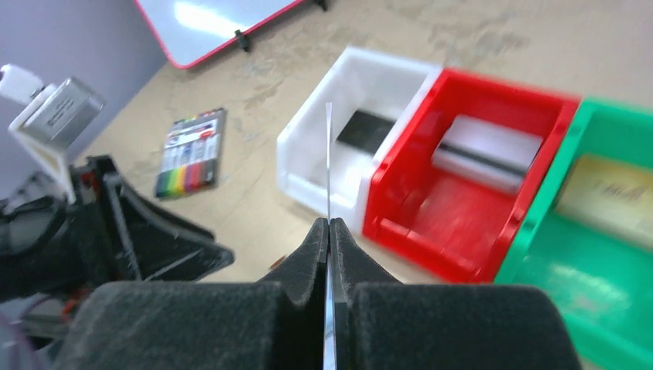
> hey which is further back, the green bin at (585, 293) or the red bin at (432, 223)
the red bin
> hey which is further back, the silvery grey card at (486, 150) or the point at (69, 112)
the silvery grey card at (486, 150)
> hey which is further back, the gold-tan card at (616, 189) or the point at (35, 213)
the gold-tan card at (616, 189)
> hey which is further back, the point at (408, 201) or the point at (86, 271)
the point at (408, 201)
